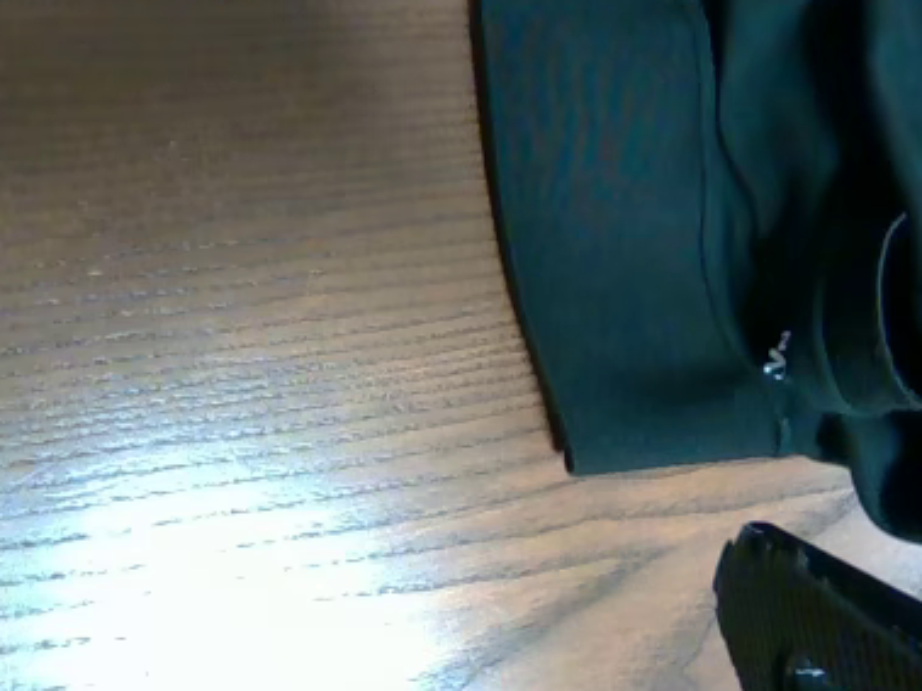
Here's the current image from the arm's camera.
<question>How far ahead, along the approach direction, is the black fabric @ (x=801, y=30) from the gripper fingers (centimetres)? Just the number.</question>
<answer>15.0</answer>
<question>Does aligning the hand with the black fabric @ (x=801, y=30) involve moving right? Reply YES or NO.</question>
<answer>YES</answer>
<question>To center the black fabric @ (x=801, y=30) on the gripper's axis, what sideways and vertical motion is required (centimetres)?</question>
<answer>12.2 right, 4.2 up</answer>
